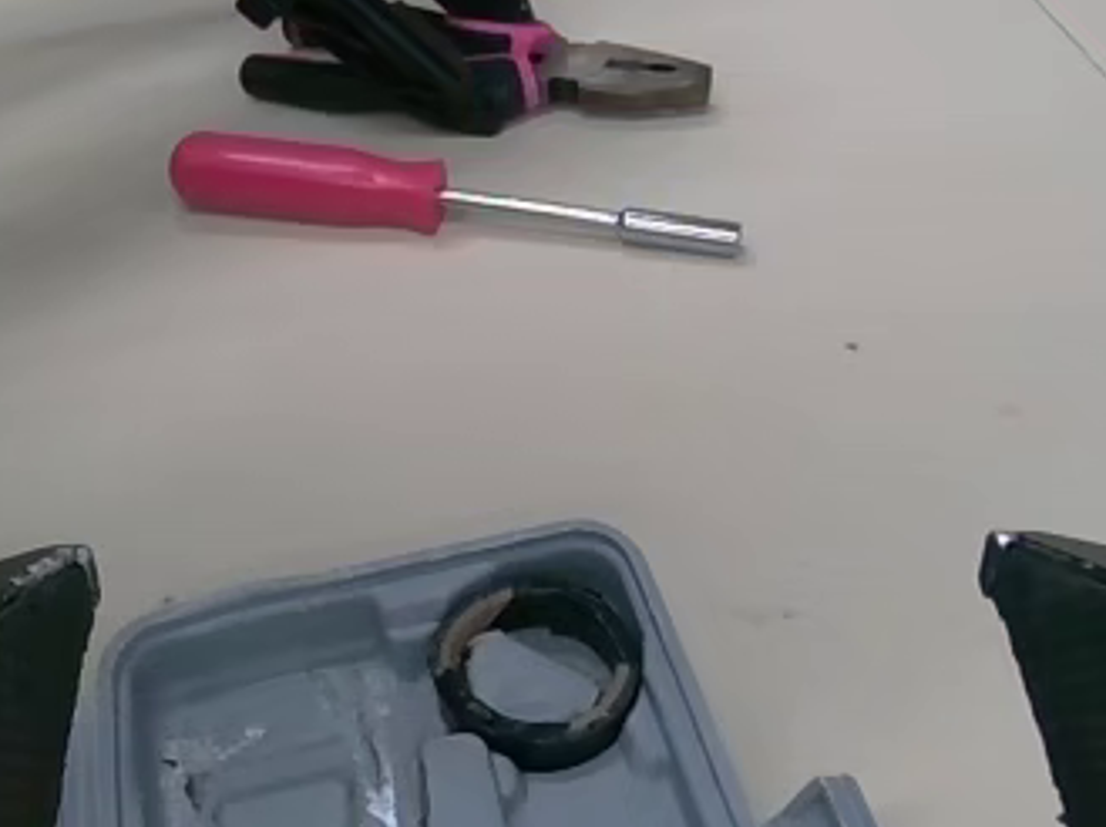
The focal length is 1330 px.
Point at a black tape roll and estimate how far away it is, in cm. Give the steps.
Position in the image: (559, 606)
Opposite edges: (449, 615), (622, 719)
Apparent span = √((622 − 449)² + (719 − 615)²) = 202 px
Physical span ≈ 4.8 cm
Depth = focal length × physical span / apparent span = 1330 × 4.8 / 202 = 31.6 cm
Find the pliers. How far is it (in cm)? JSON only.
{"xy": [522, 68], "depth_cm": 44.1}
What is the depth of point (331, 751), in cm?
30.0
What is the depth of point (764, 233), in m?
0.42
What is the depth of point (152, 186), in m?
0.46
